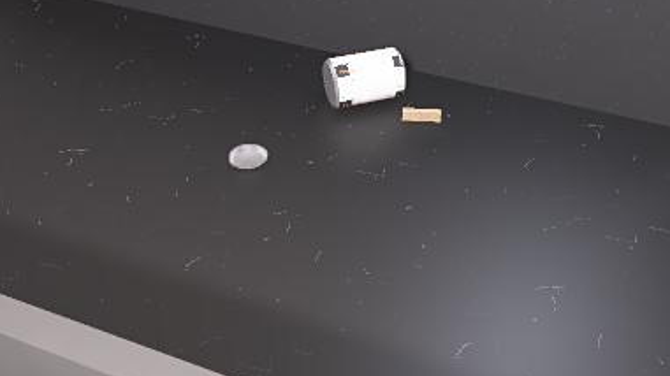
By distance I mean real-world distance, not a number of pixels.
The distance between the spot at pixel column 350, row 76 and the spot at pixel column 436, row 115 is 13.7 cm.
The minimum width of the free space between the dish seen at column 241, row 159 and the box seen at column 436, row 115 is 20.8 cm.
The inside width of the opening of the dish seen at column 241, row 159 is 4.9 cm.
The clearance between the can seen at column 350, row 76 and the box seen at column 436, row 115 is 3.1 cm.
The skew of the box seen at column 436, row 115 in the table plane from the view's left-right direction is 5°.
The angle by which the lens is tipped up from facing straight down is 48°.
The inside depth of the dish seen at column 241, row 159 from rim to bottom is 0.9 cm.
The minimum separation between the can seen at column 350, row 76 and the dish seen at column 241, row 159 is 13.2 cm.
